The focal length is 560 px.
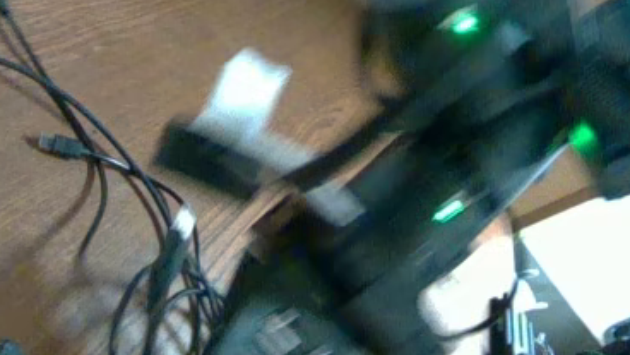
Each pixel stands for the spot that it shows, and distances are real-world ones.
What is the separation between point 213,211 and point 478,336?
0.386m

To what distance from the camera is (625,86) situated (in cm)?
21.9

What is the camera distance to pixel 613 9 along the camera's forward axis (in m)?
0.240

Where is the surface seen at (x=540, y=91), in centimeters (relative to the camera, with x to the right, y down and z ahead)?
(9.1, -3.5, 22.6)

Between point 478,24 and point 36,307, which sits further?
point 36,307

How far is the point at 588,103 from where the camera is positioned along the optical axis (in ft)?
0.735

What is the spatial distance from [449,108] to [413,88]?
0.70 inches

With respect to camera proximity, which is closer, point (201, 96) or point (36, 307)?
point (36, 307)

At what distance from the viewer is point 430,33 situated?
0.611 feet

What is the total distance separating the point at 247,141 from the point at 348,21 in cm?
66.9

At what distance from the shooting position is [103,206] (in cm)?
31.7

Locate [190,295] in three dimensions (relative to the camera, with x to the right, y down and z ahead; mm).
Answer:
(-75, 71, 334)

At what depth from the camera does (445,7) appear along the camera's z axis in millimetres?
179

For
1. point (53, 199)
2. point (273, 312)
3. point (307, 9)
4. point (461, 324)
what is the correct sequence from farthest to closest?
point (307, 9), point (461, 324), point (53, 199), point (273, 312)

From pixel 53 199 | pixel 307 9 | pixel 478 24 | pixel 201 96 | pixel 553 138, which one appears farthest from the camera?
pixel 307 9

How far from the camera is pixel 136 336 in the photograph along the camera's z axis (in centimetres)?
29.1

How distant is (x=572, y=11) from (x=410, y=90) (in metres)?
0.063

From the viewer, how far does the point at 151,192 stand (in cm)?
35.1

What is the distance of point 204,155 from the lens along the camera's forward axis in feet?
0.681

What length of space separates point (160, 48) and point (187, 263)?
7.21 inches

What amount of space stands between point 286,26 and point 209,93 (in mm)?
228

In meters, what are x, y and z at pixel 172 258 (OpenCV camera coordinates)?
(-0.085, 0.048, 0.330)

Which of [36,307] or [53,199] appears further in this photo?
[53,199]
